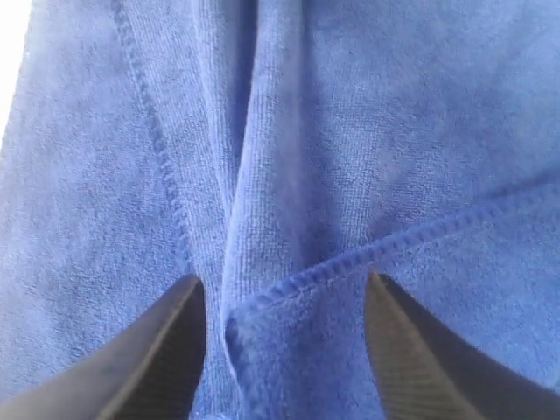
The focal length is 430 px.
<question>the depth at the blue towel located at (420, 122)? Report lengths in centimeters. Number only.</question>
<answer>16.6</answer>
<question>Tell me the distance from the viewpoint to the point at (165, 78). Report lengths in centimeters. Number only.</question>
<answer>16.7</answer>
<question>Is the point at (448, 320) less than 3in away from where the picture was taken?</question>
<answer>No.</answer>
